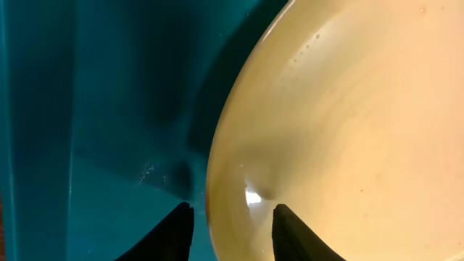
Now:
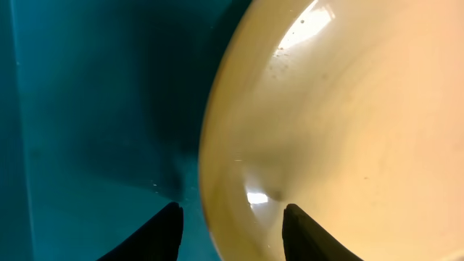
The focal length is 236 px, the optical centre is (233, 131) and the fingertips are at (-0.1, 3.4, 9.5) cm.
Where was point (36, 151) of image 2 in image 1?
[81, 149]
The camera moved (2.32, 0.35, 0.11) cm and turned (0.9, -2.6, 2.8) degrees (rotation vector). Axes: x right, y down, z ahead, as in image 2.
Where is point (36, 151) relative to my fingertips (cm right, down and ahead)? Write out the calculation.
Same point in image 1: (81, 149)
Lens distortion: small
Corrected for the turn = (81, 149) rotated by (-0.9, 2.6, -2.8) degrees = (97, 159)
Shift in x = 97 - 36 = 61 px
Pixels from centre = 97 - 233 = -136 px
Depth = (focal length * move right - pixels from centre * move ahead) / shift = (236 * 2.32 - (-136) * 0.11) / 61 = (547.52 - (-14.96)) / 61 = 562.48 / 61 = 9.2 cm
Right of the camera = (x - centre x) * depth / focal length = (36 - 233) * 9.2 / 236 = -7.7 cm
Down from the camera = (y - centre y) * depth / focal length = (151 - 131) * 9.2 / 236 = 0.8 cm
From the fingertips = (right, down, depth) - fingertips = (-7.7, 0.8, 9.2) - (-0.1, 3.4, 9.5) = (-7.6, -2.6, -0.3) cm
Between the fingers? no
